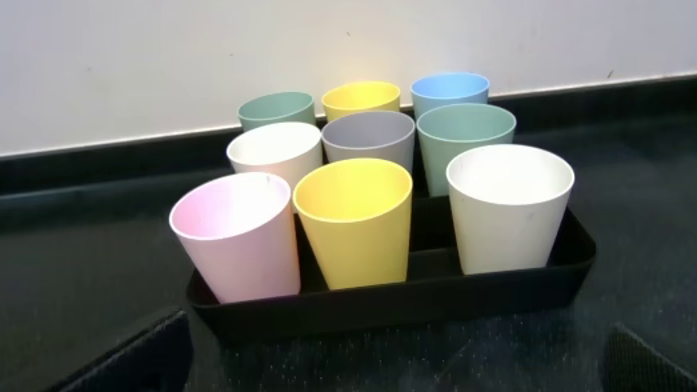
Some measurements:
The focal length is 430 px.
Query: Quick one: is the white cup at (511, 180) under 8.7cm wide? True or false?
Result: true
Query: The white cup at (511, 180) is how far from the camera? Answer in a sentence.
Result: The white cup at (511, 180) has a depth from the camera of 29.6cm.
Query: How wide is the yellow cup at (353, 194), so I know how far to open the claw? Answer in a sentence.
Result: The real-world width of the yellow cup at (353, 194) is close to 6.2cm.
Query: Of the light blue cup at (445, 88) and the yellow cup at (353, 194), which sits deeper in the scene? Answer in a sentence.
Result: Checking the light blue cup at (445, 88) against the yellow cup at (353, 194), the farther from the camera turns out to be the light blue cup.
